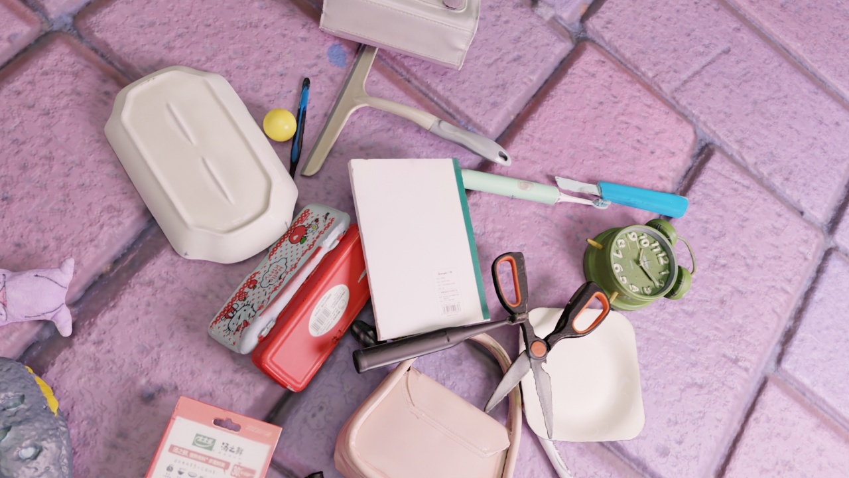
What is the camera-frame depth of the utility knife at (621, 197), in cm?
86.3
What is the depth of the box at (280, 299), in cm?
71.0
